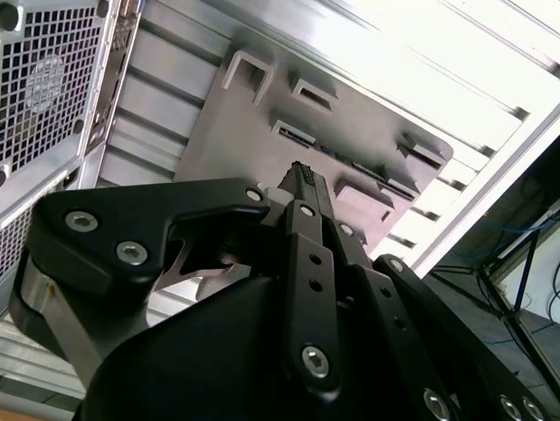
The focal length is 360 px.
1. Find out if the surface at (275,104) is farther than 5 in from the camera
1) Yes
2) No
1
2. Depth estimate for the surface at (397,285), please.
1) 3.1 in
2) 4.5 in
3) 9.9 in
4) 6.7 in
2
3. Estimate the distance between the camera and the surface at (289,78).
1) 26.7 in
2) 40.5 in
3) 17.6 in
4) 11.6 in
4
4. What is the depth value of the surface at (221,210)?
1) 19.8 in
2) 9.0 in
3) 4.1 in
3
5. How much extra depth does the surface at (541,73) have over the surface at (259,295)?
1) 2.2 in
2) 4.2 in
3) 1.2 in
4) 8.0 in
4
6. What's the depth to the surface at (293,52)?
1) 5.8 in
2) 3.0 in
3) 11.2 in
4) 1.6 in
3
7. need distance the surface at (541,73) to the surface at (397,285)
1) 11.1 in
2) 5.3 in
1
